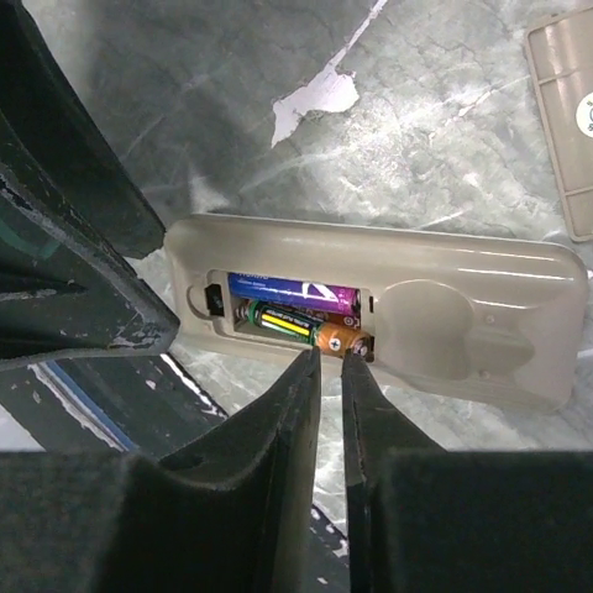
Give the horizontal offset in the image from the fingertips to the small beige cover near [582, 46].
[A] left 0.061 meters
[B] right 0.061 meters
[B] right 0.061 meters
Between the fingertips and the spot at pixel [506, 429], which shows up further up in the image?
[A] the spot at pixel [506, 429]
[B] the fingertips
[B] the fingertips
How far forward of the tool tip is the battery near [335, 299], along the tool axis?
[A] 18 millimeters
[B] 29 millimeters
[A] 18 millimeters
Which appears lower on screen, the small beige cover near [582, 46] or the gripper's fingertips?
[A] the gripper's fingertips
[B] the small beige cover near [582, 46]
[A] the gripper's fingertips
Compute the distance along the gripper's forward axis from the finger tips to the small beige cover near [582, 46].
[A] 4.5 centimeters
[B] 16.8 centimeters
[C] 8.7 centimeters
[A] 4.5 centimeters
